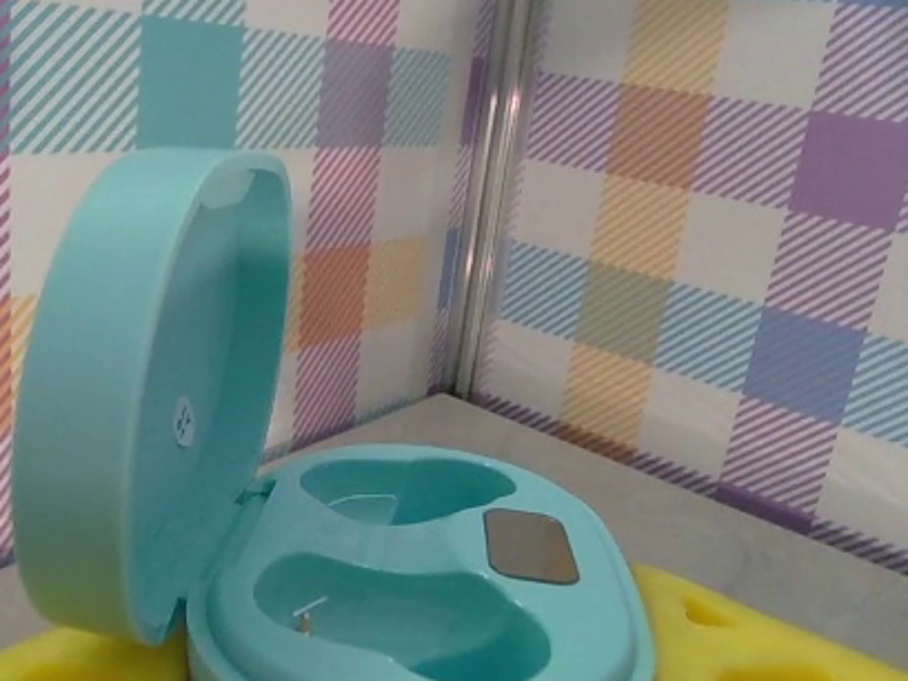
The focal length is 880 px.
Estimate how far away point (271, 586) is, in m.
0.07
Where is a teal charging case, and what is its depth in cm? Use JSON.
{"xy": [414, 622], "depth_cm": 7.6}
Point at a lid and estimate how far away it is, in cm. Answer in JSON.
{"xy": [192, 320], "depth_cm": 8.2}
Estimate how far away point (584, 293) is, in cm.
89.7
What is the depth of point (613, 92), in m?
0.85
